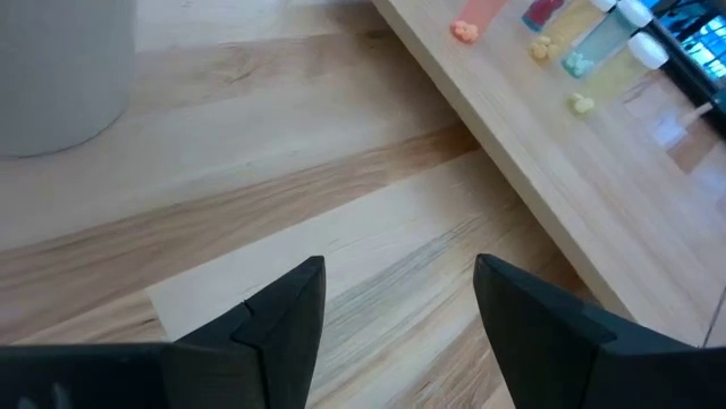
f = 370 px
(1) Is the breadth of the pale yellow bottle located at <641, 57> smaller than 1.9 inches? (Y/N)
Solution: Y.
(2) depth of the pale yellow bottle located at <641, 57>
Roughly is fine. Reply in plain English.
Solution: As far as I can tell, the pale yellow bottle located at <641, 57> is 9 inches from the camera.
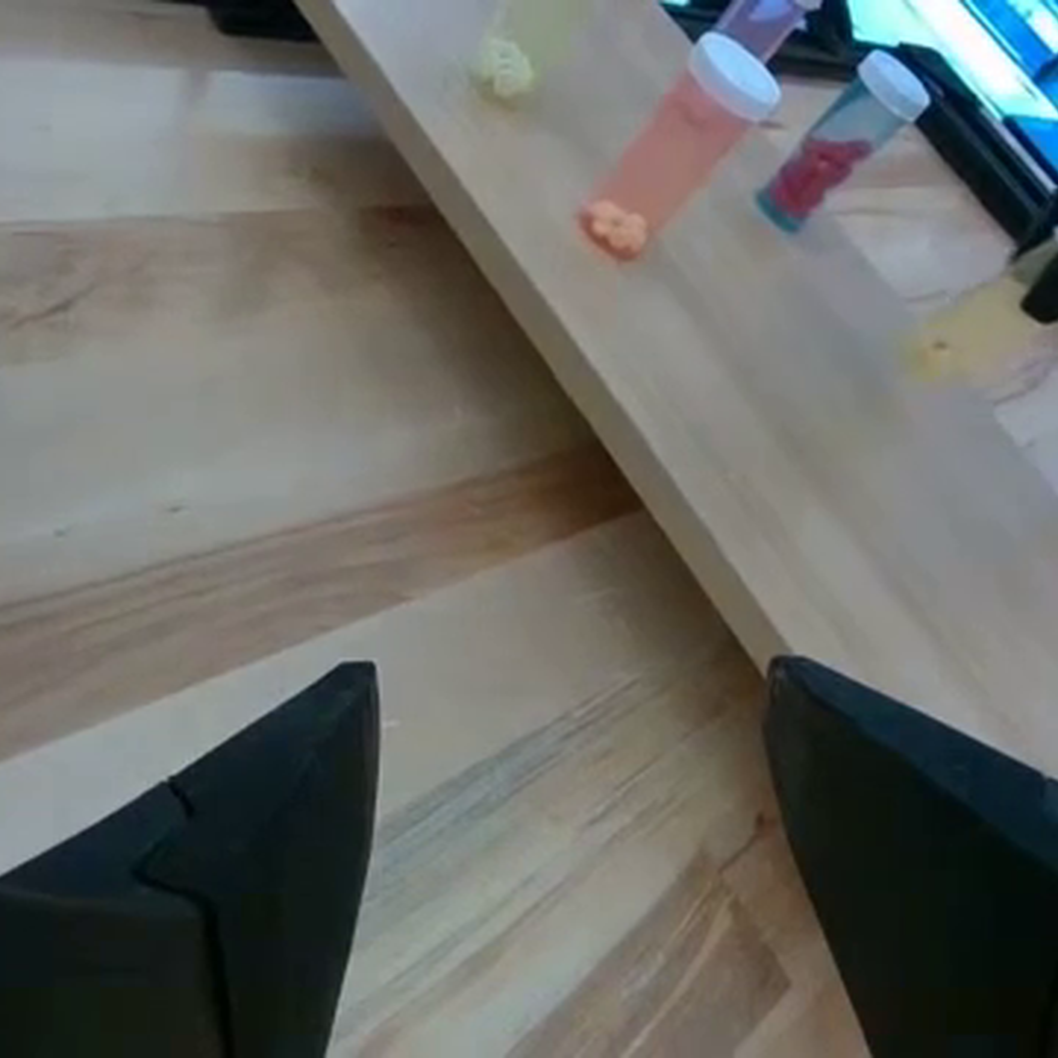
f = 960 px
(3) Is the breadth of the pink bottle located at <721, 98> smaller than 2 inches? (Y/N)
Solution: Y.
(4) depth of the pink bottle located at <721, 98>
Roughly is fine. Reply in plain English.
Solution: As far as I can tell, the pink bottle located at <721, 98> is 10 inches from the camera.
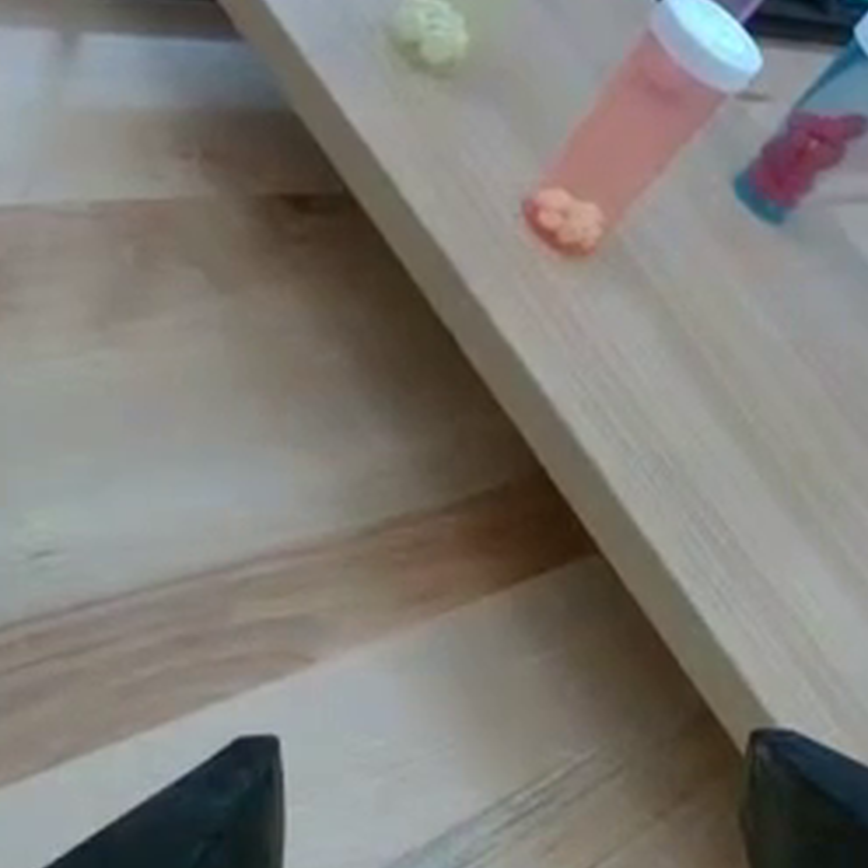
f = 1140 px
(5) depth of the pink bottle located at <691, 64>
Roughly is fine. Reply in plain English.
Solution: As far as I can tell, the pink bottle located at <691, 64> is 10 inches from the camera.
